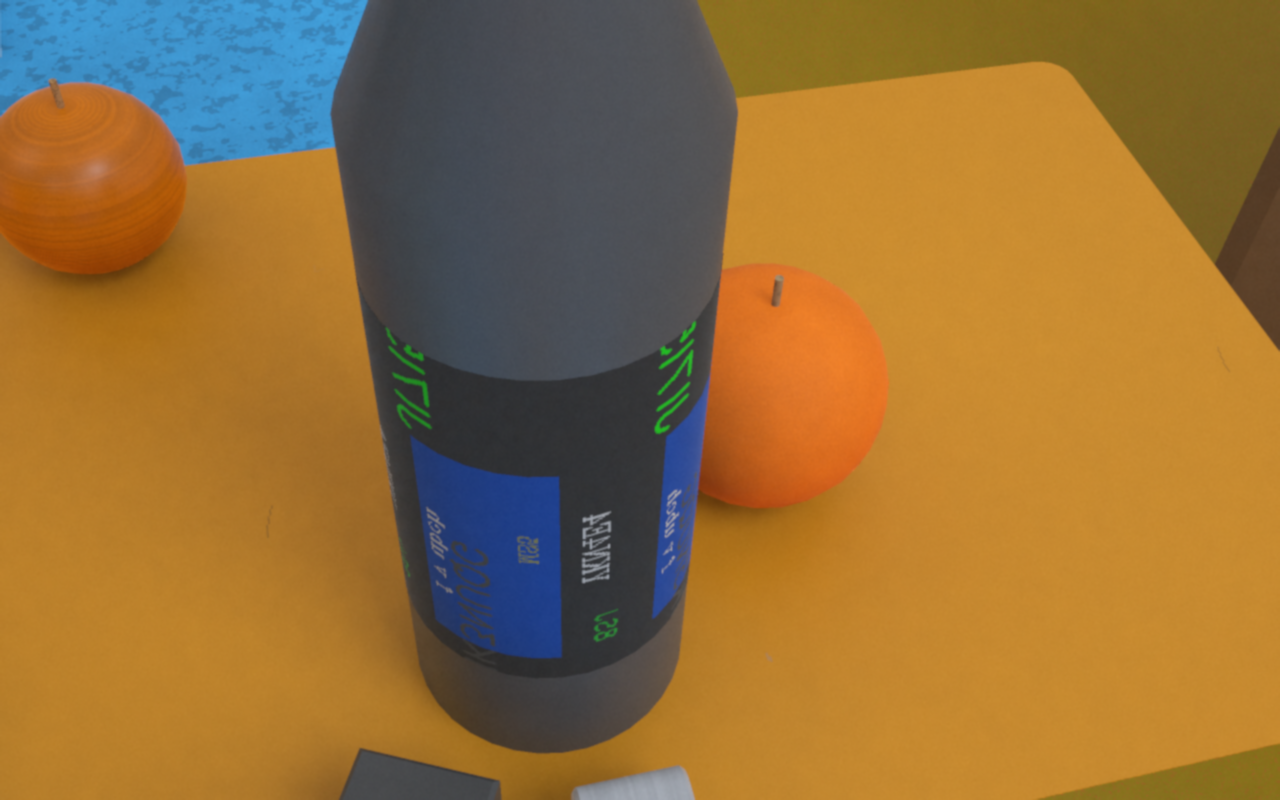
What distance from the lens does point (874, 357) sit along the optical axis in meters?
0.40

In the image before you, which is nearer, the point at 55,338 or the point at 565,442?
the point at 565,442

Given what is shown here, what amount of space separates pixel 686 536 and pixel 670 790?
6.2 centimetres

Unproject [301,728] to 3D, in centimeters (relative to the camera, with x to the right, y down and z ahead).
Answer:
(-9.2, 8.9, 37.7)

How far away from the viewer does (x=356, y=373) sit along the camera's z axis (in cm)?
46.3

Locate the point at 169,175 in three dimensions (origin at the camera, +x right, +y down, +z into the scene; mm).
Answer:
(-159, -76, 469)

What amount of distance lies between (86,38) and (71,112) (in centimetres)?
15.2

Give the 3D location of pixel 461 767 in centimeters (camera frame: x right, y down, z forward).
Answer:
(-4.8, 9.8, 37.1)

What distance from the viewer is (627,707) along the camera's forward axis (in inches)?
14.57

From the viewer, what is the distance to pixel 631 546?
31.3cm

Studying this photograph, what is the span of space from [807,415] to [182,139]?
0.29 meters

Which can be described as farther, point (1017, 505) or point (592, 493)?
point (1017, 505)

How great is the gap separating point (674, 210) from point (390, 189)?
0.05 m

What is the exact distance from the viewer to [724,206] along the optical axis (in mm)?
265

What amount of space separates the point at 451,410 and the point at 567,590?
6.3 cm

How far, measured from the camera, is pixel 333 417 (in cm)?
45.0

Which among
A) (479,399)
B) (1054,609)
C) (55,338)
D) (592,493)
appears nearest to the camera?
(479,399)

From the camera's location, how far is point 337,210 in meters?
0.52

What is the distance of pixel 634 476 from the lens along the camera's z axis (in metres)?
0.29

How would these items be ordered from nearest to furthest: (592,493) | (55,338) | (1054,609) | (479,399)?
1. (479,399)
2. (592,493)
3. (1054,609)
4. (55,338)

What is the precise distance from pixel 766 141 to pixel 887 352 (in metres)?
0.12

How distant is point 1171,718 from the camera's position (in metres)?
0.39
